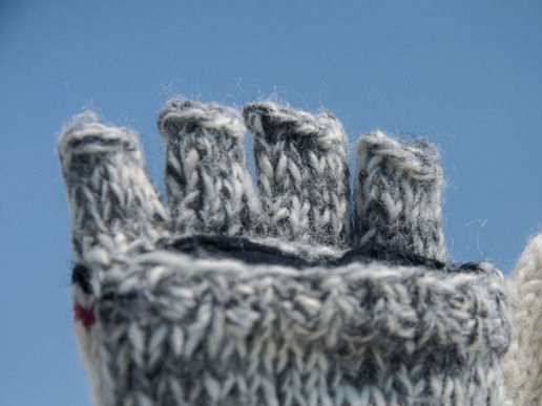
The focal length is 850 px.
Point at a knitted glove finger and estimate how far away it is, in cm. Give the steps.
Position in the image: (107, 191)
Edges: (85, 112), (124, 251)
Apparent size = sqrt((124 - 85)^2 + (251 - 112)^2) = 144 px
Real size ≈ 3.4 cm
Depth = focal length * real size / apparent size = 850 * 3.4 / 144 = 20.1 cm
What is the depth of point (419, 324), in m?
0.20
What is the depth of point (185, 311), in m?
0.18
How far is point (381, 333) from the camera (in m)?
0.20
